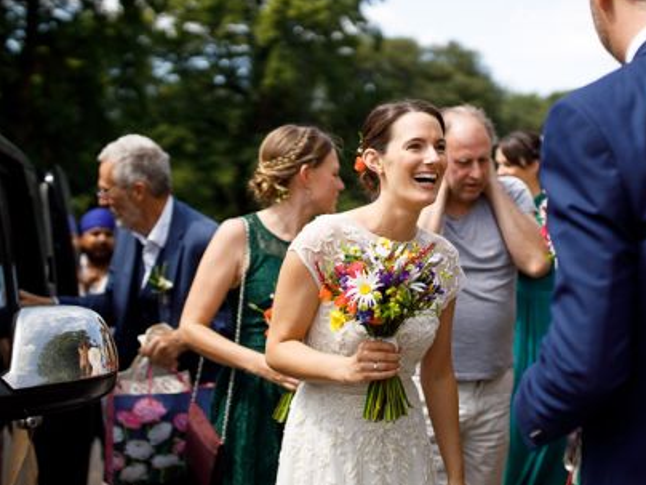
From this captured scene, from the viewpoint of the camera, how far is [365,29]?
40.7m

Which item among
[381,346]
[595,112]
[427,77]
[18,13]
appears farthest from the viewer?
[427,77]

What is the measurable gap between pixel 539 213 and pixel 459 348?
1.47m

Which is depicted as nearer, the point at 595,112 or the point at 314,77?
the point at 595,112

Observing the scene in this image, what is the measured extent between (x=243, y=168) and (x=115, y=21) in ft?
27.9

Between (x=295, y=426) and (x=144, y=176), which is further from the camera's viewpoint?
(x=144, y=176)

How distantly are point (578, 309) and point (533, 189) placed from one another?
562cm

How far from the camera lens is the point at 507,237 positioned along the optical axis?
5493mm

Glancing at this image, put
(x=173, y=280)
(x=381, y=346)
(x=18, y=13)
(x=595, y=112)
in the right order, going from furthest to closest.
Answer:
(x=18, y=13)
(x=173, y=280)
(x=381, y=346)
(x=595, y=112)

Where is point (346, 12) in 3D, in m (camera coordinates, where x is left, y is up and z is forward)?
(-0.80, 8.02, 39.72)

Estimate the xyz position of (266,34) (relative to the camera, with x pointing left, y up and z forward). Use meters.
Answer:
(1.90, 6.97, 38.43)

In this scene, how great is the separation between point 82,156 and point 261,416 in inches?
1055

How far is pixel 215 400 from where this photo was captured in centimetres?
465

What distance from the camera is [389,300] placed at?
3319 mm

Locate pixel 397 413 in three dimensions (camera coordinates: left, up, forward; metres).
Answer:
(-0.23, -0.53, 3.56)

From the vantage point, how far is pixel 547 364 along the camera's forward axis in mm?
2142

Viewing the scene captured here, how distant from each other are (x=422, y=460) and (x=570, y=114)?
1.84 m

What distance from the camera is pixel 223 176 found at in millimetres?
37438

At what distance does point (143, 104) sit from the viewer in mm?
32313

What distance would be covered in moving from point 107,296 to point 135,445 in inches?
40.8

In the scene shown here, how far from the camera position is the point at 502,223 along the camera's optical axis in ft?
18.2

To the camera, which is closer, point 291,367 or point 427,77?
point 291,367

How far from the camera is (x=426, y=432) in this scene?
379cm
